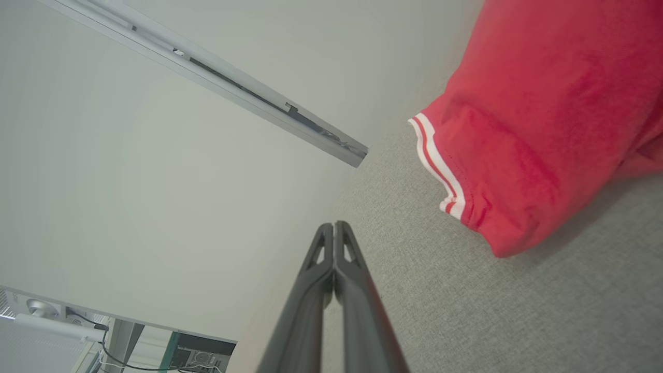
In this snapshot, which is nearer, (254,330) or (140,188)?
(254,330)

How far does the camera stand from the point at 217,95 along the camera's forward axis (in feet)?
2.12

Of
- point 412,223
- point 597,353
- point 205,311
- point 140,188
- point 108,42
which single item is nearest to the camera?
point 597,353

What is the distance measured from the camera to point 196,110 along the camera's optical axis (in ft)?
2.15

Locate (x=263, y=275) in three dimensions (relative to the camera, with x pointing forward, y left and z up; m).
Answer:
(0.942, 0.245, -0.258)

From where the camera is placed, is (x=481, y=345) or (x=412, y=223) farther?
(x=412, y=223)

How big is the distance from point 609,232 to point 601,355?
0.199 feet

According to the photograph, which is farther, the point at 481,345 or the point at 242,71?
the point at 242,71

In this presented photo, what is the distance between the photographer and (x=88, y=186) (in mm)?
725

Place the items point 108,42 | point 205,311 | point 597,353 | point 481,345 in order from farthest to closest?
1. point 205,311
2. point 108,42
3. point 481,345
4. point 597,353

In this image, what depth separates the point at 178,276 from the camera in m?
0.91

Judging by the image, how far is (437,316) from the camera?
0.19 metres

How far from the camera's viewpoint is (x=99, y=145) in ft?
2.21

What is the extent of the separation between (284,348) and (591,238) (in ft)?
0.55

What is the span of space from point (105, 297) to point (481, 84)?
4.155 feet

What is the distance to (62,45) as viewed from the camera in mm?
553

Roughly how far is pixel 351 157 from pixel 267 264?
0.48m

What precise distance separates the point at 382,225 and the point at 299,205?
1.775ft

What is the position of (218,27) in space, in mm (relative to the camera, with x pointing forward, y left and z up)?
(572, 254, 405)

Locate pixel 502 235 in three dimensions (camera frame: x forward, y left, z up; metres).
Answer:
(0.141, -0.097, -0.017)

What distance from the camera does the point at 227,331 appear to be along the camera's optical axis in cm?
107.1

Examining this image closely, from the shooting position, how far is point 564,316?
0.13 m

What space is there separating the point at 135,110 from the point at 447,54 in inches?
28.42
